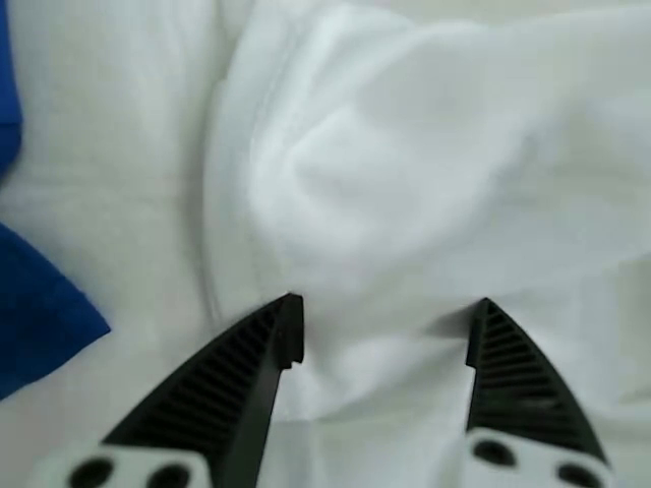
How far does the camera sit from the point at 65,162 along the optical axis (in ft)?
0.396

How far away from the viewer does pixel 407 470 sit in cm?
15.5

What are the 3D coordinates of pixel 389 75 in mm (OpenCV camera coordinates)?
(17, -46, 124)

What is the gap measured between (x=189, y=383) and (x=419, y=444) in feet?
0.279

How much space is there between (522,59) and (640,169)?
4.9 cm

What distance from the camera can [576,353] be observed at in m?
0.145

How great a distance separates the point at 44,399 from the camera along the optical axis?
0.139 m

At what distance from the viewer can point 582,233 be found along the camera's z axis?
134mm

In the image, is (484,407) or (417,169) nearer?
(484,407)

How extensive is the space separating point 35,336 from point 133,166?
0.051 meters

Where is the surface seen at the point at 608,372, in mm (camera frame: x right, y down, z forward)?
(89, 40, 145)

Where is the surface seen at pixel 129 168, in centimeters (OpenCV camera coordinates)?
(-5.1, -2.0, 12.0)

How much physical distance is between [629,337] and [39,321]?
0.558 ft

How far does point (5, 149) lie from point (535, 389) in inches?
5.48

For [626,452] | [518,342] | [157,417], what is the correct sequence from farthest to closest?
[626,452] → [518,342] → [157,417]

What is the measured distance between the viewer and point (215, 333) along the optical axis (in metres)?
0.131

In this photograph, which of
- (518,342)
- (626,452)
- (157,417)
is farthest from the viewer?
(626,452)

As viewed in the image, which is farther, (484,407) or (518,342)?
(518,342)

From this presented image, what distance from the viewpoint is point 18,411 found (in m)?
0.140

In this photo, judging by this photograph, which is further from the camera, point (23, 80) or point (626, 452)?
point (626, 452)

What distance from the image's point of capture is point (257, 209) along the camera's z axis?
0.130 metres

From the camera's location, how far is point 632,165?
0.127m

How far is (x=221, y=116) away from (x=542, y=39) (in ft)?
0.262
